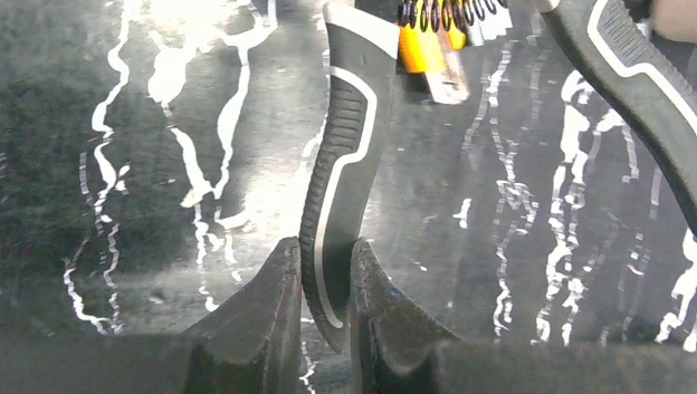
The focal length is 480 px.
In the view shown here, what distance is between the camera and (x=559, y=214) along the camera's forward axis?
0.950 feet

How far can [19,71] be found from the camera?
160 mm

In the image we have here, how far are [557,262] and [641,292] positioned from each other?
0.308 feet

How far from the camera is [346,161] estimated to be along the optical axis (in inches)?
5.20

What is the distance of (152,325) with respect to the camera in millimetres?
200

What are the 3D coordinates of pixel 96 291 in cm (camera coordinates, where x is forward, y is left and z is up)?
(18.7, 10.0, -3.8)

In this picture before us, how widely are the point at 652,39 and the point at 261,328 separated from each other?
1.014 ft

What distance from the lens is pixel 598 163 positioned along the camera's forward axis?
294mm

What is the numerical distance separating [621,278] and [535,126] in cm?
14.0

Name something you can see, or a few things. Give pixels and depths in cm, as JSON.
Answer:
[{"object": "pliers", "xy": [342, 143], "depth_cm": 13.1}]

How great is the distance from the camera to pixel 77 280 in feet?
0.602

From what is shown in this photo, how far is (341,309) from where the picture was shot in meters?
0.141

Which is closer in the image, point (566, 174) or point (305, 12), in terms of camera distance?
point (305, 12)

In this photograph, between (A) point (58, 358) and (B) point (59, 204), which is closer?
(A) point (58, 358)

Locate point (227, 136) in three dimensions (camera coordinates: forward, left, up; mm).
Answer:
(196, 50, 25)

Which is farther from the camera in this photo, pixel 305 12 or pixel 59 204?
pixel 305 12

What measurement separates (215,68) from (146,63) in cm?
2.5

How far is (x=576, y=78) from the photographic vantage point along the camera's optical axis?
27.1cm
